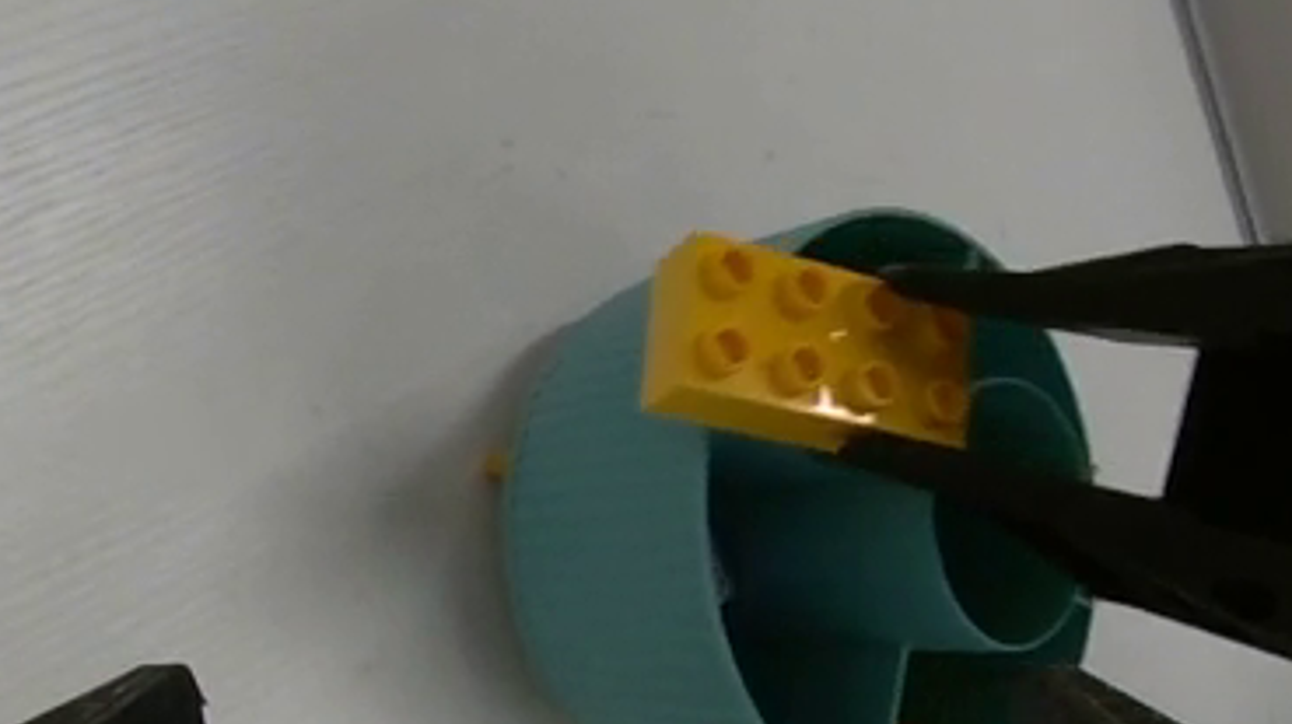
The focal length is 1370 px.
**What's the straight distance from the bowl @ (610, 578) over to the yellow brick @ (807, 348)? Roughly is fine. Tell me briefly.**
Straight-line distance, the bowl to the yellow brick: 8 centimetres.

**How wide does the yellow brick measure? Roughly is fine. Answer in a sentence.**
The yellow brick measures 3 centimetres across.

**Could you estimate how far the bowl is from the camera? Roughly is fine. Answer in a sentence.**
The scene depth at the bowl is 31 centimetres.

